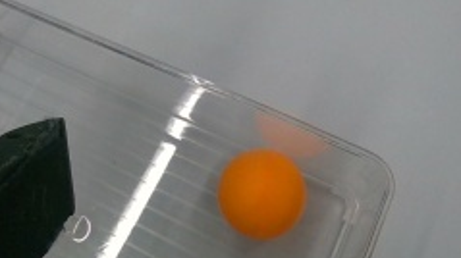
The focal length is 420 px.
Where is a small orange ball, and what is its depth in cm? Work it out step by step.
Pixel: (263, 191)
Endpoints: (262, 151), (262, 239)
Apparent size = 239 - 151 = 88 px
Physical size: about 3.9 cm
Depth = focal length * physical size / apparent size = 420 * 3.9 / 88 = 18.6 cm
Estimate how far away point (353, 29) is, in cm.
24.5
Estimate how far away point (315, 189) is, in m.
0.22
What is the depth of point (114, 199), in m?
0.23
